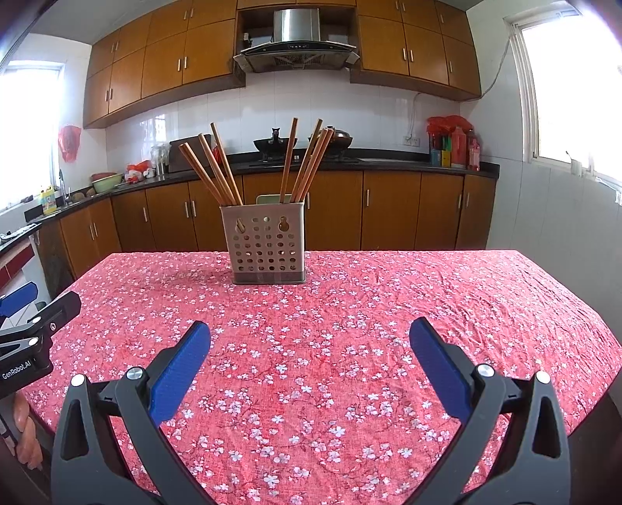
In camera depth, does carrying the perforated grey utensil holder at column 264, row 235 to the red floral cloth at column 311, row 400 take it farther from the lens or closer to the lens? closer
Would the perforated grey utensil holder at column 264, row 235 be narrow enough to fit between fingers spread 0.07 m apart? Nope.
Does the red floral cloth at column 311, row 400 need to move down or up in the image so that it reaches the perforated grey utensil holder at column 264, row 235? up
